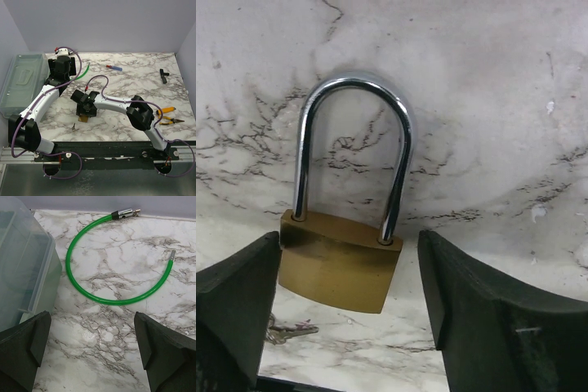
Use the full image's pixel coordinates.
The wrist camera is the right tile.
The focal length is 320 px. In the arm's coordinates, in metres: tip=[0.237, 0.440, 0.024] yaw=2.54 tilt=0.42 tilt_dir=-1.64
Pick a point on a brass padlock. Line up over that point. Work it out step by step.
Brass padlock: pixel (337, 261)
Going straight down, the gripper lands at: (351, 240)
Gap right in the image ≈ -0.005 m
Gap up in the image ≈ -0.007 m
Image right, in the arm's axes = (cos(yaw), sin(yaw)) = (cos(2.54), sin(2.54)) = (-0.824, 0.566)
Image up, in the arm's axes = (-sin(yaw), cos(yaw)) = (-0.566, -0.824)
Move = gap right * image right + gap up * image up = -0.005 * (-0.824, 0.566) + (-0.007) * (-0.566, -0.824) = (0.008, 0.003) m
New position = tip + move = (0.237, 0.440) + (0.008, 0.003) = (0.245, 0.443) m
Length of the move = sqrt(0.008^2 + 0.003^2) = 0.009 m
Lined up to begin with (within 0.02 m)? 0.009 < 0.02, so yes
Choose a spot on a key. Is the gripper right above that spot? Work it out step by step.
Key: pixel (286, 331)
Going straight down, the gripper lands at: (351, 240)
Gap right in the image ≈ -0.051 m
Gap up in the image ≈ -0.092 m
Image right, in the arm's axes = (cos(yaw), sin(yaw)) = (cos(2.54), sin(2.54)) = (-0.824, 0.566)
Image up, in the arm's axes = (-sin(yaw), cos(yaw)) = (-0.566, -0.824)
Move = gap right * image right + gap up * image up = -0.051 * (-0.824, 0.566) + (-0.092) * (-0.566, -0.824) = (0.094, 0.047) m
New position = tip + move = (0.237, 0.440) + (0.094, 0.047) = (0.331, 0.487) m
Length of the move = sqrt(0.094^2 + 0.047^2) = 0.105 m
Lined up (within 0.02 m)? 0.105 >= 0.02, so no
